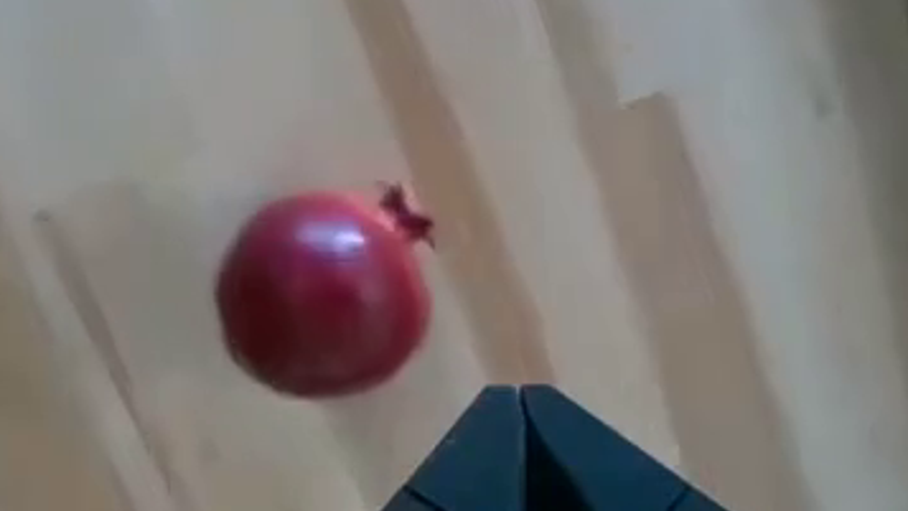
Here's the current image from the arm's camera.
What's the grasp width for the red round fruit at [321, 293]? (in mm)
51 mm
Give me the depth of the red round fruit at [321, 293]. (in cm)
18.7 cm
